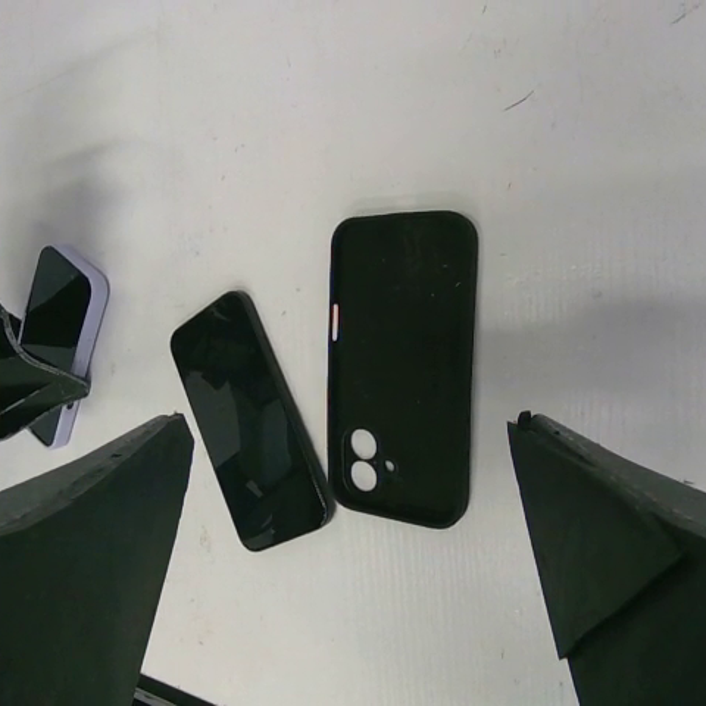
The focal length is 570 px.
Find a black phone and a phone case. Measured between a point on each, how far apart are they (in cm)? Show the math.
Black phone: at (261, 452), depth ≈ 33.2 cm
Phone case: at (402, 319), depth ≈ 28.1 cm
Offset across the image ≈ 10.7 cm
Depth offset = 33.2 − 28.1 = 5.1 cm
Total distance = √(offset across the image² + depth offset²) = √(10.7² + 5.1²) = 11.9 cm
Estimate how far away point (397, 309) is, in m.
0.282
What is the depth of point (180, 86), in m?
0.354
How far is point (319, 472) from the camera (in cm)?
31.9
